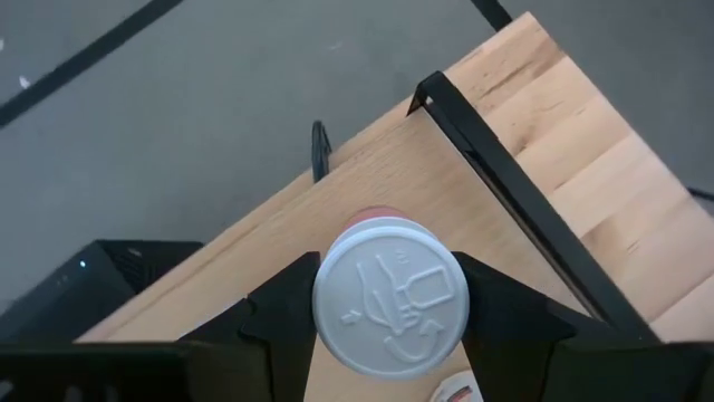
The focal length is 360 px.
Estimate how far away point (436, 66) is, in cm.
122.8
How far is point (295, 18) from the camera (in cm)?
127.7
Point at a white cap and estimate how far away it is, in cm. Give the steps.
Pixel: (391, 292)
Edge pixels: (333, 245), (445, 357)
Span in the image = sqrt((445 - 333)^2 + (357 - 245)^2) = 158 px
Actual span ≈ 3.9 cm
Distance from the camera = focal length * actual span / span in the image = 360 * 3.9 / 158 = 8.9 cm
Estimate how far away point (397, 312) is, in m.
0.088
